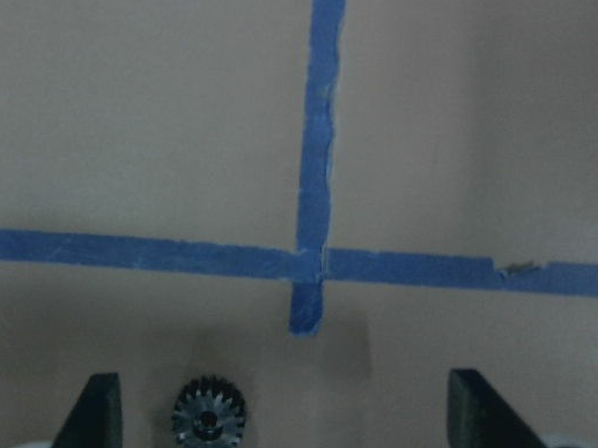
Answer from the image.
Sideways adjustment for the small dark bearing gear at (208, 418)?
22 millimeters to the left
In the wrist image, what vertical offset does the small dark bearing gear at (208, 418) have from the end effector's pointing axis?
11 millimeters down
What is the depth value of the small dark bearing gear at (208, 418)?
161 millimeters
